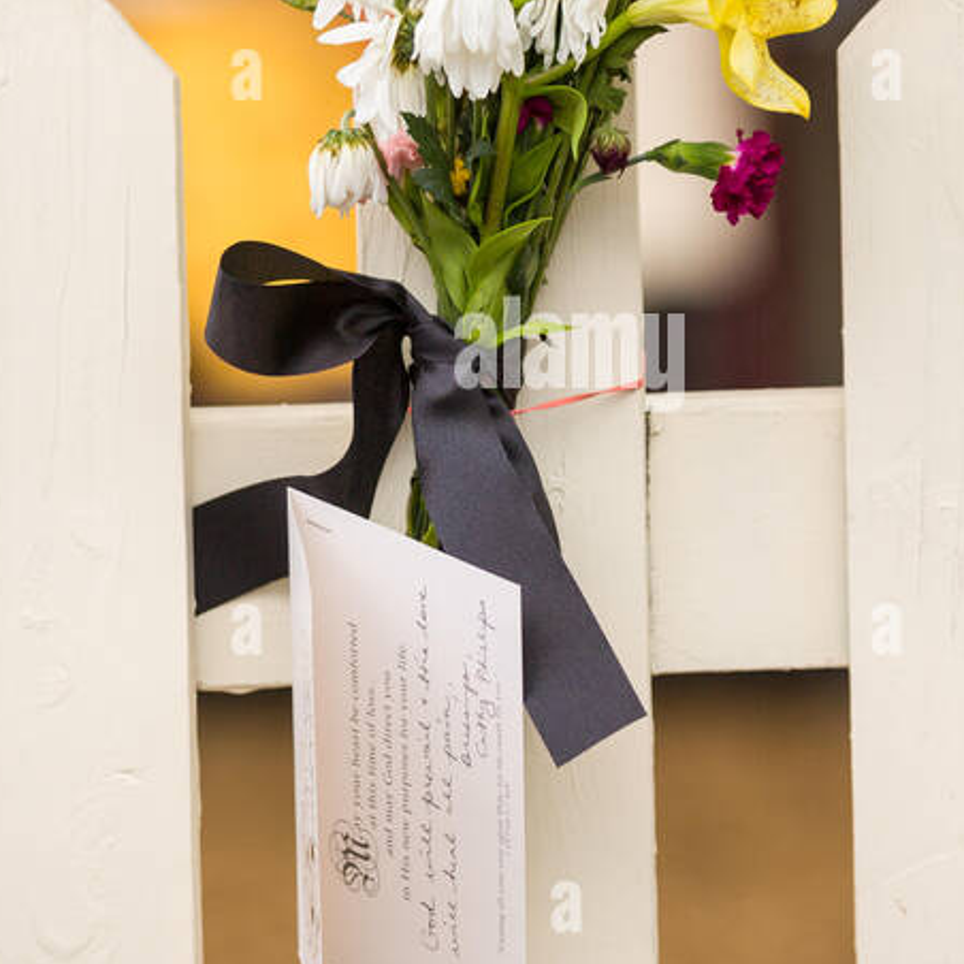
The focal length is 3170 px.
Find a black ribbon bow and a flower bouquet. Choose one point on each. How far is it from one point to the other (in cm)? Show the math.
Black ribbon bow: pixel (446, 466), depth ≈ 97.8 cm
Flower bouquet: pixel (512, 52), depth ≈ 94.2 cm
Offset across the image ≈ 12.5 cm
Depth offset = 97.8 − 94.2 = 3.6 cm
Straight-line distance = √(offset across the image² + depth offset²) = √(12.5² + 3.6²) = 13.0 cm
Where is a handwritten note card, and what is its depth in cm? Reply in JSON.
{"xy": [406, 775], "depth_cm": 97.9}
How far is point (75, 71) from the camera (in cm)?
99.9
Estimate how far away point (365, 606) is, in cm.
97.7
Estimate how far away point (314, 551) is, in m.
0.978
